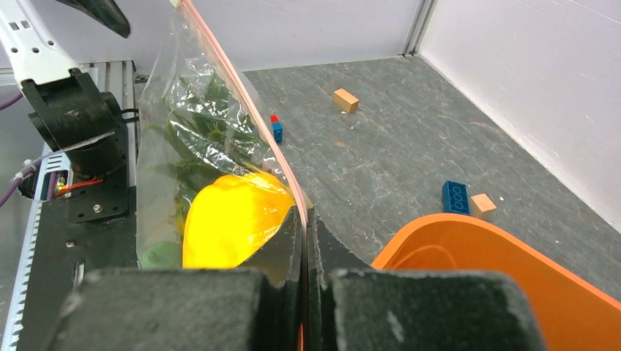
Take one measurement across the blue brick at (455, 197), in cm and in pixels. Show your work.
True size ≈ 4.0 cm
Opposite edges: (442, 197), (468, 197)
Apparent size = 468 - 442 = 26 px
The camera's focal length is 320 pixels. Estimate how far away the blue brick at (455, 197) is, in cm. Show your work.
Depth = focal length × true size / apparent size = 320 × 4.0 / 26 = 49.2 cm
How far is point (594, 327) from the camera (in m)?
0.256
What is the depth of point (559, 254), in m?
0.472
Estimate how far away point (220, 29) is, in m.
0.695
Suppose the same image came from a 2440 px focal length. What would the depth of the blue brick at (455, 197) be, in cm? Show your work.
Depth = focal length × true size / apparent size = 2440 × 4.0 / 26 = 375.4 cm
